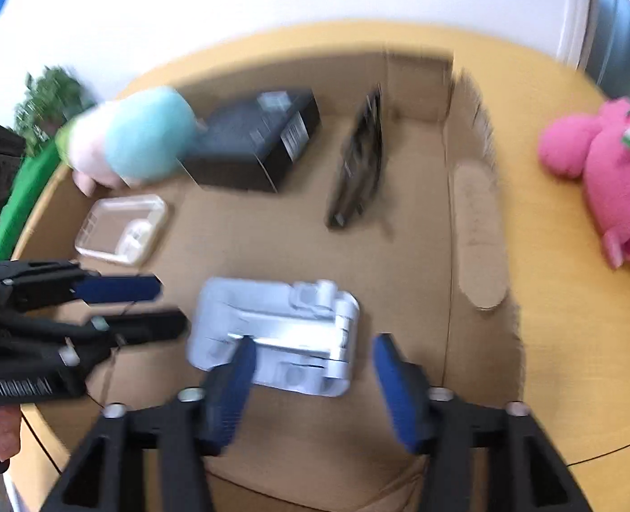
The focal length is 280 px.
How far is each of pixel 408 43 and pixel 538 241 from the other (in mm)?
422

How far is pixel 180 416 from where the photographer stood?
63 mm

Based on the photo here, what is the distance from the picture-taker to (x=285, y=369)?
0.16m

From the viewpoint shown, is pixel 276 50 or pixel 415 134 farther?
pixel 276 50

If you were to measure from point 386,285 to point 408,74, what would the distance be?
0.19m

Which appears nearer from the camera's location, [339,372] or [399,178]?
[339,372]

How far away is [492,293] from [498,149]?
21.4 centimetres

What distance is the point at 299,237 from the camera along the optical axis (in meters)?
0.21

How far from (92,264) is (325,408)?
0.30 meters

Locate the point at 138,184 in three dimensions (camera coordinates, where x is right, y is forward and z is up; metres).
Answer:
(-0.216, 0.284, 0.090)

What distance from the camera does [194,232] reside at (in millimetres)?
236

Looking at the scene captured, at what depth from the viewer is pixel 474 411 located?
66 mm

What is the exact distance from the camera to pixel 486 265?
0.354 feet

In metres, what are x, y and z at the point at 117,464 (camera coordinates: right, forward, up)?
(-0.050, 0.041, -0.052)

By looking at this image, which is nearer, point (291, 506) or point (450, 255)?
point (291, 506)

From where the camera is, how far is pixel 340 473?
130mm

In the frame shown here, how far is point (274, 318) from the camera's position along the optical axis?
169 millimetres
